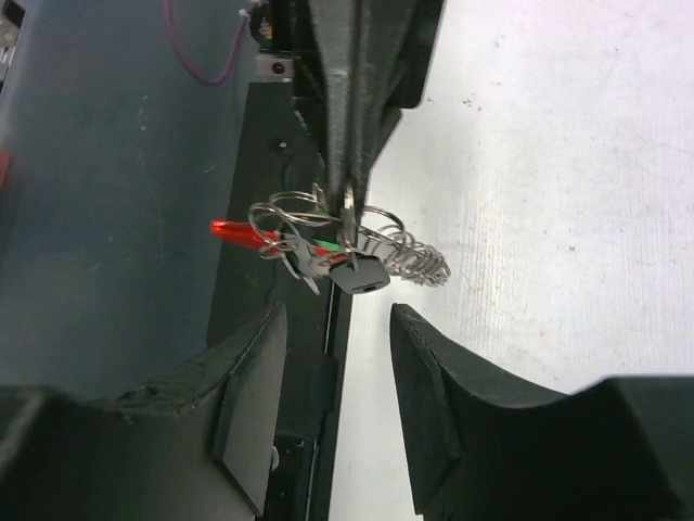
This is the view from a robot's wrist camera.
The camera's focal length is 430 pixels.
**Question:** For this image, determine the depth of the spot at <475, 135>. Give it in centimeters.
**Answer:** ~47.9 cm.

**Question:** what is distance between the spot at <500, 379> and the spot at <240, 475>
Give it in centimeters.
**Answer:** ~5.4 cm.

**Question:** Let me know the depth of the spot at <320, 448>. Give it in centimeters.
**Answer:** ~43.3 cm.

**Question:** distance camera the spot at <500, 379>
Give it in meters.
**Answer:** ~0.081 m.

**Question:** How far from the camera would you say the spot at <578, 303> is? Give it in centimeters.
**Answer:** ~42.3 cm.

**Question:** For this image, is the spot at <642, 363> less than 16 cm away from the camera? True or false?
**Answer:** False.

